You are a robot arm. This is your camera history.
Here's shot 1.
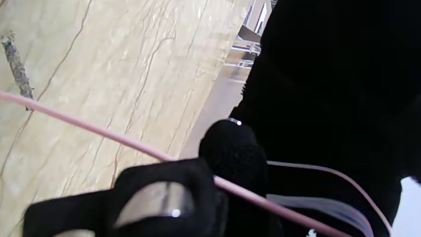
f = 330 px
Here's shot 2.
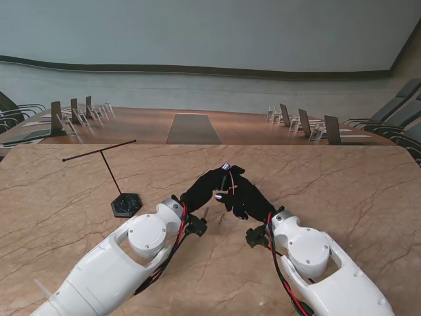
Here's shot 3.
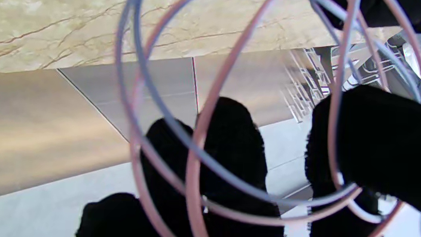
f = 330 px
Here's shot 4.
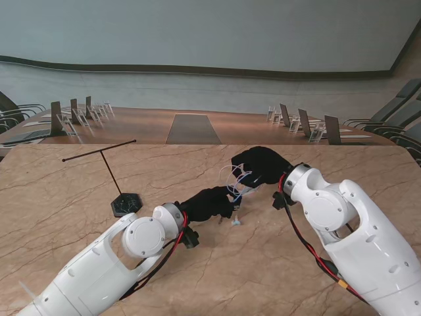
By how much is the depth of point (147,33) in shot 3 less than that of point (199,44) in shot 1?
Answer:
10.4cm
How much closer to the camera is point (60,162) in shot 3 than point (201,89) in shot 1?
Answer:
17.0cm
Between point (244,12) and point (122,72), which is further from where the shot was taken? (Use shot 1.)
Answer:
Point (244,12)
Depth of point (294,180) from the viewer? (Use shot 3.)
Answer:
63.6cm
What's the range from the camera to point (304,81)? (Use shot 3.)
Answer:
79.5cm
